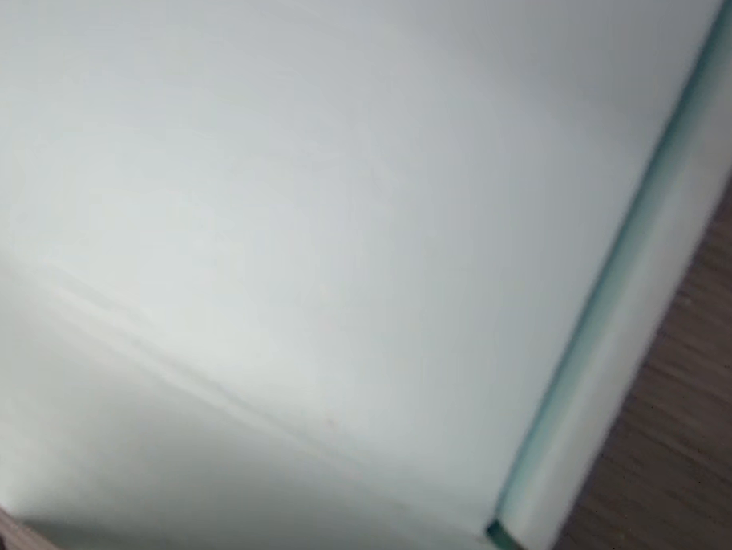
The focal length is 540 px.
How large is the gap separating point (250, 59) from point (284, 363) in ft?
0.131

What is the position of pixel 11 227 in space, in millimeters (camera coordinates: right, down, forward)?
(-56, -7, 75)

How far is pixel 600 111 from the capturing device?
7.2 centimetres

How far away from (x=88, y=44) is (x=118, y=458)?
0.197 feet

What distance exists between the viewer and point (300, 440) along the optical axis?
7.5 centimetres

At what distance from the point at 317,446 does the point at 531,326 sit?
0.031m

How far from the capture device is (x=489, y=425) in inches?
2.92

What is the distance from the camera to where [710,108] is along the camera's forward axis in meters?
0.072

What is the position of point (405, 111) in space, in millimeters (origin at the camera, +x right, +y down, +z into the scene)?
(4, -20, 73)

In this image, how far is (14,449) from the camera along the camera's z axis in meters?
0.080

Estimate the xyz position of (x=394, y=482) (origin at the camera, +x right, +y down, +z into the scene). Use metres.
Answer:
(0.003, 0.026, 0.075)

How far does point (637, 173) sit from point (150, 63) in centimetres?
6.5

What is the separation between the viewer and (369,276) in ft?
0.242

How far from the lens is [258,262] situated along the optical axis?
0.074 meters

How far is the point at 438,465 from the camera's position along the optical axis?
75 mm

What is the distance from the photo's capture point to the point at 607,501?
0.374ft

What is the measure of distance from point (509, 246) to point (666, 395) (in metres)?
0.058

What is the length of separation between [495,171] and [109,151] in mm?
54
